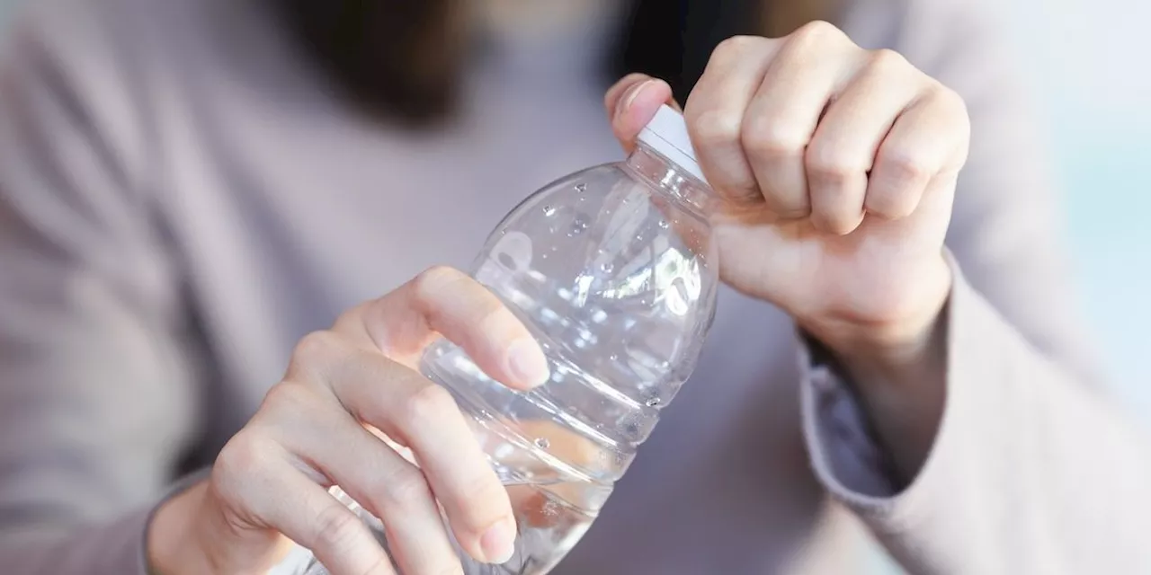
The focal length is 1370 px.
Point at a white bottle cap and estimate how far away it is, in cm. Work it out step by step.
Location: (671, 139)
Opposite edges: (655, 113), (705, 183)
Size in the image = sqrt((705 - 655)^2 + (183 - 113)^2) = 86 px
Real size ≈ 3.0 cm
Depth = focal length * real size / size in the image = 1370 * 3.0 / 86 = 47.8 cm
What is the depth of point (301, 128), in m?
0.65
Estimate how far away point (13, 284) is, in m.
0.62
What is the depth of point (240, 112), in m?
0.65
